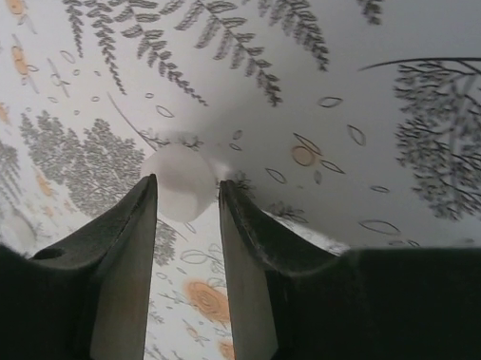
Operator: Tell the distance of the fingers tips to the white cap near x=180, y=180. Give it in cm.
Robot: 0.7 cm in a straight line.
